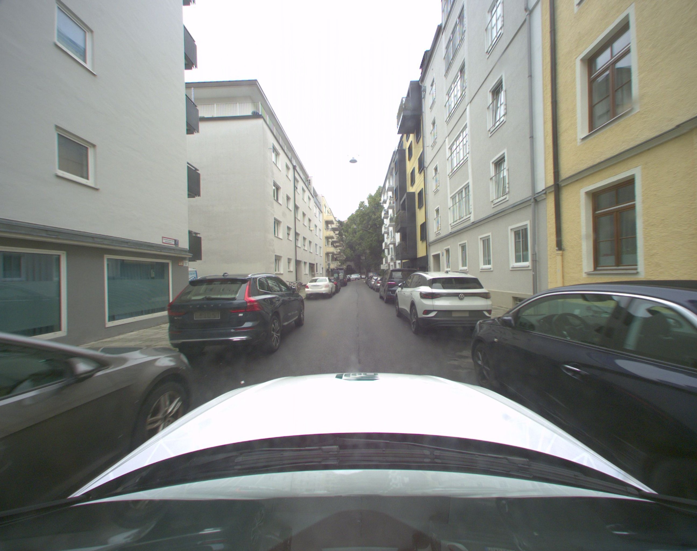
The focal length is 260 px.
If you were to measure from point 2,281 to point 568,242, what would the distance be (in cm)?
1250

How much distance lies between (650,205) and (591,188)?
145 centimetres

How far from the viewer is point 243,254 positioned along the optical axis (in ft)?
58.5

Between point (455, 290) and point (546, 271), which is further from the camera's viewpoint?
point (546, 271)

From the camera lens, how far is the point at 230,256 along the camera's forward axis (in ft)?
58.4

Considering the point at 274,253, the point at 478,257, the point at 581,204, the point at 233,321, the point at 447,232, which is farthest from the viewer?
the point at 274,253

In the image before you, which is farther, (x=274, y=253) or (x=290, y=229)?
(x=290, y=229)

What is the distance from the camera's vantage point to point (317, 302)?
15.4m

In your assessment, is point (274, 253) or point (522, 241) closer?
point (522, 241)

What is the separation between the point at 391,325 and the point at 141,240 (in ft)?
25.5

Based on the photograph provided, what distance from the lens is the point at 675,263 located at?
15.5 ft

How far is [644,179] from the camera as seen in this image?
16.9 ft

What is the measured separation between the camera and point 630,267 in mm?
5630

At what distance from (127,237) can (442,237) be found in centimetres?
1569

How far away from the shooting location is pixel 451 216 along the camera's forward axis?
15.4m

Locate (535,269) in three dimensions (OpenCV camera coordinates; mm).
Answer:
(5712, -123, 8165)

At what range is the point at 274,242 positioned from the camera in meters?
19.8

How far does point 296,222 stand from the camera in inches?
1042

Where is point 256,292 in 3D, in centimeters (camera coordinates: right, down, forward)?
(-192, 36, 517)

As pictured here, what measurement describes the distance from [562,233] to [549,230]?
0.58 metres

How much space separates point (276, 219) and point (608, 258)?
751 inches

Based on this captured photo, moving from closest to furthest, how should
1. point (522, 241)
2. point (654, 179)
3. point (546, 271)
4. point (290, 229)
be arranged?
point (654, 179)
point (546, 271)
point (522, 241)
point (290, 229)

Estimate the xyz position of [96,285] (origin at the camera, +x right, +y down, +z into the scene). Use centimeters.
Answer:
(-616, 26, 626)
